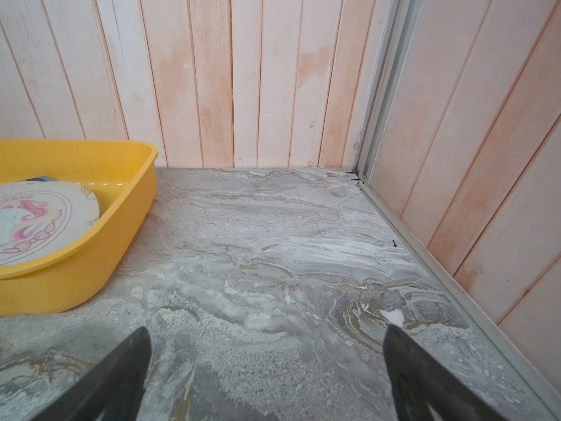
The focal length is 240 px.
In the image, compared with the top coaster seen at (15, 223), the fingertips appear lower.
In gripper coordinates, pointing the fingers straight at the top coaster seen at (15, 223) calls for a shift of 0.302 m left and 0.056 m down.
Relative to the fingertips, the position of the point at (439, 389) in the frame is lower.
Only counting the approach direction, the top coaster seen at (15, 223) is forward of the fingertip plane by 0.175 m.
